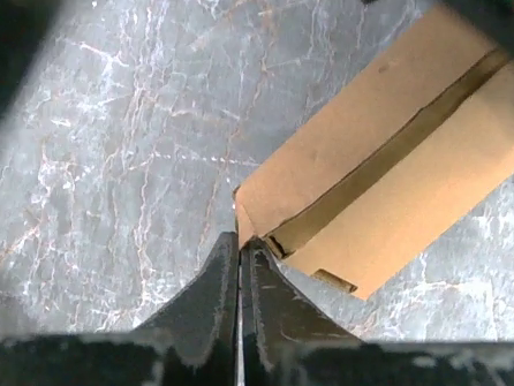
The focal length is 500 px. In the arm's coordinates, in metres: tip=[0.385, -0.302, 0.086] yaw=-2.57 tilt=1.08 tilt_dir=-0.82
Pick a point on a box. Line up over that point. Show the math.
Box: at (445, 115)
Going straight down, the gripper lands at: (296, 249)
Error right in the picture ≈ 0.059 m
Error up in the picture ≈ 0.029 m
Picture right, in the arm's axes = (cos(yaw), sin(yaw)) = (cos(-2.57), sin(-2.57)) = (-0.841, -0.541)
Picture up, in the arm's axes = (-sin(yaw), cos(yaw)) = (0.541, -0.841)
Move = error right · picture right + error up · picture up = 0.059 · (-0.841, -0.541) + 0.029 · (0.541, -0.841) = (-0.034, -0.056) m
Target = tip + move = (0.385, -0.302) + (-0.034, -0.056) = (0.351, -0.358) m
Length of the move = √((-0.034)² + (-0.056)²) = 0.066 m
Lined up before the move (within 0.02 m)? 0.066 ≥ 0.02, so no
